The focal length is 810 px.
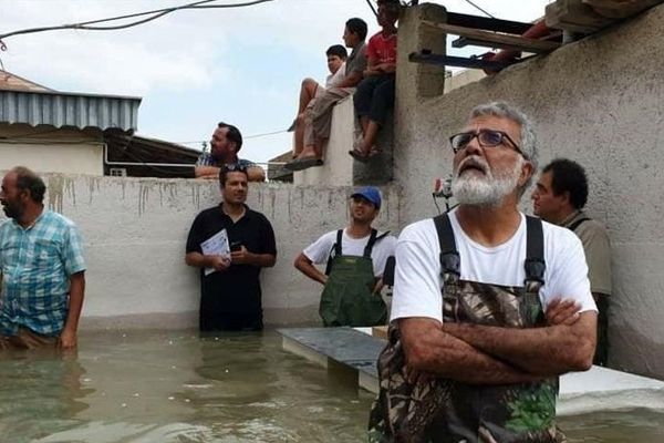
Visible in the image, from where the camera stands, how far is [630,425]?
4.04m

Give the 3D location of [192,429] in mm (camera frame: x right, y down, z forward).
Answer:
(-717, 1063, 4141)

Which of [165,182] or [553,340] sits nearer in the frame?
[553,340]

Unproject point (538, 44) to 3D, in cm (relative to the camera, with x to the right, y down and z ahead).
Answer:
(150, -128, 586)

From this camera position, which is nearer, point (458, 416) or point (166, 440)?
point (458, 416)

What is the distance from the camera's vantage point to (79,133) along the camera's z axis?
14.5m

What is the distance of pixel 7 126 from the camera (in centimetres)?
1420

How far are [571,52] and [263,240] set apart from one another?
10.3ft

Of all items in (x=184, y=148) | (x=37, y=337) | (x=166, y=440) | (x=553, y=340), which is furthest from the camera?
(x=184, y=148)

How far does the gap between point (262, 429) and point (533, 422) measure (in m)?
2.18

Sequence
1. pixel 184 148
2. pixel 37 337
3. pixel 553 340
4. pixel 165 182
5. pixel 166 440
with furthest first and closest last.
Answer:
pixel 184 148
pixel 165 182
pixel 37 337
pixel 166 440
pixel 553 340

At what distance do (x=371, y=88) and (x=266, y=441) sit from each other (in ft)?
16.6

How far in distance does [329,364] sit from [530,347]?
130 inches

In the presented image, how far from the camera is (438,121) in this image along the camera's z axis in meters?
7.39

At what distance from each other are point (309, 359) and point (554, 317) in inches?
146

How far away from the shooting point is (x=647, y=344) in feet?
16.2

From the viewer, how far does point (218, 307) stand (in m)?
7.23

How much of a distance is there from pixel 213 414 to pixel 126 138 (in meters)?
11.7

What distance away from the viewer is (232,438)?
13.1 ft

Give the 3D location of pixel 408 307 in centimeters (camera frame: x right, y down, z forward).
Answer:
(22, 25, 232)

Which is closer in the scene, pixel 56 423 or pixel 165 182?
pixel 56 423

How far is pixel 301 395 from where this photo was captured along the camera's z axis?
494cm

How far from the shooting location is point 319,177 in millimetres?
10047
